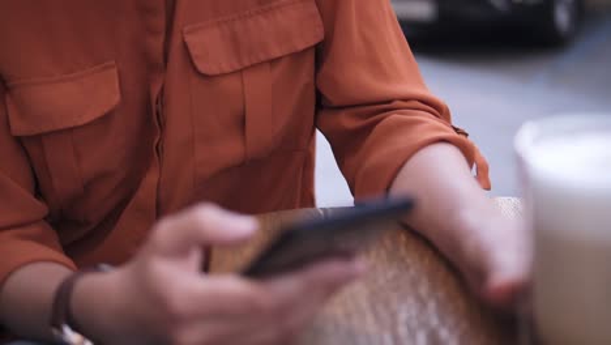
<question>Which is bigger, really: the pocket flap located at (62, 101) or the shirt chest pocket located at (62, 128)?</question>
<answer>shirt chest pocket</answer>
<question>In three-dimensional space, how far apart are the black smartphone located at (328, 237) and the pocket flap located at (62, 101)? Use feet.</question>
<answer>1.6</answer>
<question>I'd like to know the width of the shirt chest pocket located at (62, 128). Use feet.</question>
<answer>0.3</answer>
<question>I want to know how far the black smartphone is from the camera. Use feet.</question>
<answer>3.1</answer>
<question>From where this photo was taken, how far away is the shirt chest pocket located at (62, 128)? Use feet.</question>
<answer>4.5</answer>
